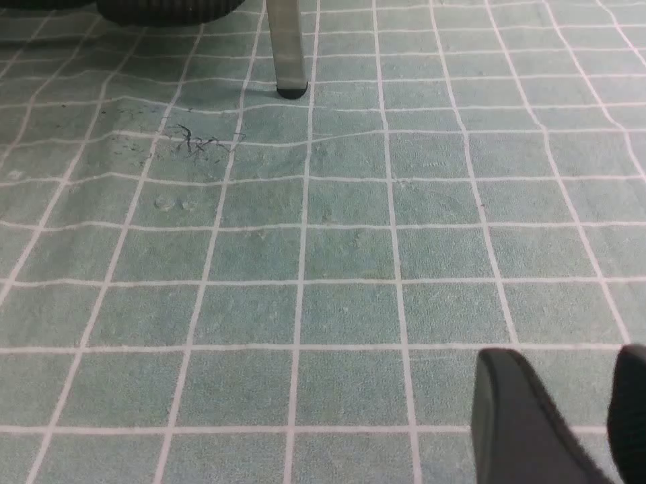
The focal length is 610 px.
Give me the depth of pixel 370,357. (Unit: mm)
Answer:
It's roughly 263 mm from the lens.
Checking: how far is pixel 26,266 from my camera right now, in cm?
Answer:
30.8 cm.
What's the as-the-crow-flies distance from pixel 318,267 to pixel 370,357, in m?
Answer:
Just about 0.060 m.
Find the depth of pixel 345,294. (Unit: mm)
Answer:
289 mm or so.
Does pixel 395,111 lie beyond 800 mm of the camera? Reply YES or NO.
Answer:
NO.
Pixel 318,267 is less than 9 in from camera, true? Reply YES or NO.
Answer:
NO.
